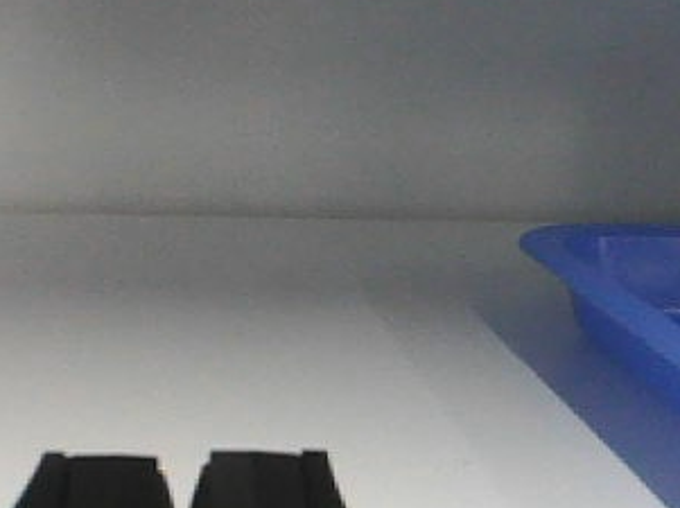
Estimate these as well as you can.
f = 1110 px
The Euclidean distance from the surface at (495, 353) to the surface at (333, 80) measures 20.8 cm.
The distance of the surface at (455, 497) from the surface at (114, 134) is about 31.0 cm.
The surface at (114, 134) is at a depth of 52.6 cm.
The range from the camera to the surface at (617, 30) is 55.4 cm.
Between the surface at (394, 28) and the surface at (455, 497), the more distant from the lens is the surface at (394, 28).
